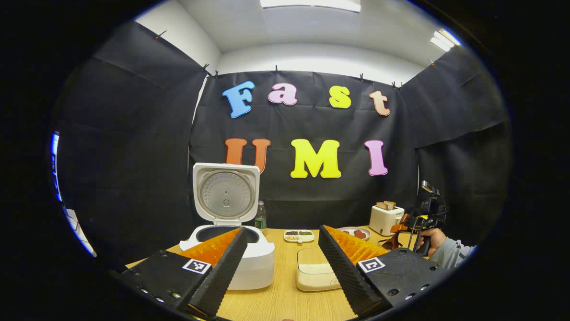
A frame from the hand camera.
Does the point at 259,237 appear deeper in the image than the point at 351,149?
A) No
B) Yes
A
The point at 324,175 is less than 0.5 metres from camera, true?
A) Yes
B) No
B
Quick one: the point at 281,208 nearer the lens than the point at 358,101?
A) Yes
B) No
A
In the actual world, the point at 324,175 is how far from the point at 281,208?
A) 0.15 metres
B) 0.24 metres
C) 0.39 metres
C
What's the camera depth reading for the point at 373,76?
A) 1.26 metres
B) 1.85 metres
A
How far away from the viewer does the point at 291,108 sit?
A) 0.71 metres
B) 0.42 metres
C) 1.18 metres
C
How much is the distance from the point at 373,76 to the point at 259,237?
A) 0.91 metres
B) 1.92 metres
B
